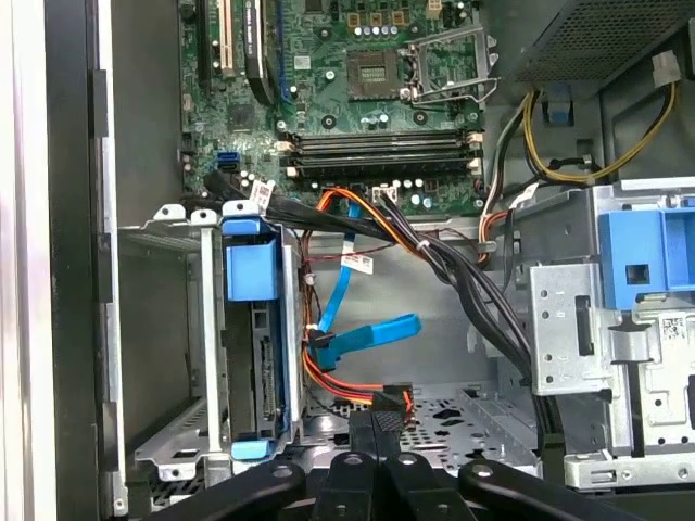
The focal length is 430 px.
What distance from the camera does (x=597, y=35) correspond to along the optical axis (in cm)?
26.5

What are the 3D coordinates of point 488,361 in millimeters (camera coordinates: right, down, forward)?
(121, 81, 362)

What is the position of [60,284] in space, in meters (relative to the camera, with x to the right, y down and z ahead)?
(-0.125, 0.009, 0.188)

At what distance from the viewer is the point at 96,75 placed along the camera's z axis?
0.196 metres

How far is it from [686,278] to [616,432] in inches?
3.12

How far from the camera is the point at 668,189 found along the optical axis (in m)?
0.200

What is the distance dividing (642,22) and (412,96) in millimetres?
156

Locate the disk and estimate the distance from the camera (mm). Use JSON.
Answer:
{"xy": [263, 370], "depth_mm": 209}

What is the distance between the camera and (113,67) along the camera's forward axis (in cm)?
20.0

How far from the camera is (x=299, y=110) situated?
0.351 m

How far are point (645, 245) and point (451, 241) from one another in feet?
0.555

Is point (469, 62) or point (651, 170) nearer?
point (651, 170)

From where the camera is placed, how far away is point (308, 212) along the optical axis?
28.1cm

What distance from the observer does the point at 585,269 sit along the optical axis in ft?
0.666

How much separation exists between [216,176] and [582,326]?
23.9cm

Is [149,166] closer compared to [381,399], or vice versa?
[381,399]

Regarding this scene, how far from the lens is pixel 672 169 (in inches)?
11.02

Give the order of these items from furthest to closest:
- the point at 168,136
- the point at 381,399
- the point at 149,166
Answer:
the point at 168,136 > the point at 149,166 > the point at 381,399
